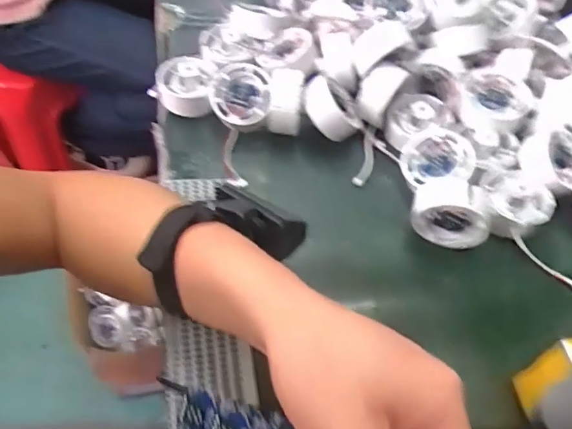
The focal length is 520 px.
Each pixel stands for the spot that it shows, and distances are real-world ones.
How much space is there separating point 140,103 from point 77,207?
25.37 inches

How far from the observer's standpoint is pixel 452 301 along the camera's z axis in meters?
0.390

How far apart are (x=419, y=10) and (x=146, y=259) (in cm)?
34.0

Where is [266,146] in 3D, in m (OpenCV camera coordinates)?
(-0.017, -0.060, 0.456)

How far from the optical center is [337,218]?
1.426 ft

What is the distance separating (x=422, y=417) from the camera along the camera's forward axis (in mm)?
217

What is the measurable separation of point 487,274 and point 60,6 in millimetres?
812

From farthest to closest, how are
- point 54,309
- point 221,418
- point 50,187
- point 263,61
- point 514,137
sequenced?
point 54,309 → point 263,61 → point 514,137 → point 50,187 → point 221,418

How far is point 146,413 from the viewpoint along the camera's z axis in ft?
3.653

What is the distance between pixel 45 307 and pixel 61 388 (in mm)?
176

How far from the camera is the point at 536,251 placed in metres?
0.407

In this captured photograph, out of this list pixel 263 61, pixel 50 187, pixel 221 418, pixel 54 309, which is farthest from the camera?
pixel 54 309

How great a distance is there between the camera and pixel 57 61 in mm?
896

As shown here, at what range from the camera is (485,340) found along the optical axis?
1.295 feet

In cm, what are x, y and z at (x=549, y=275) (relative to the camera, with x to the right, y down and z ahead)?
(20.5, 4.8, 40.2)

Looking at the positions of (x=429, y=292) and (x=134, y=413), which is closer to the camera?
(x=429, y=292)

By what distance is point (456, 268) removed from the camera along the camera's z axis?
393mm

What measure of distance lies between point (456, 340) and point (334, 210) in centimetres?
14.0

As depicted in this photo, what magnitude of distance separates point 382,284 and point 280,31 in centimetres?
26.7

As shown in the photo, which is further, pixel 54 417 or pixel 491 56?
pixel 54 417

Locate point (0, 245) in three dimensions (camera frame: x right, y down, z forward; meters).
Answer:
(-0.193, 0.021, 0.349)

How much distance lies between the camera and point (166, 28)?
0.546m

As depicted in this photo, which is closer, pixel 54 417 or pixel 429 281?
pixel 429 281
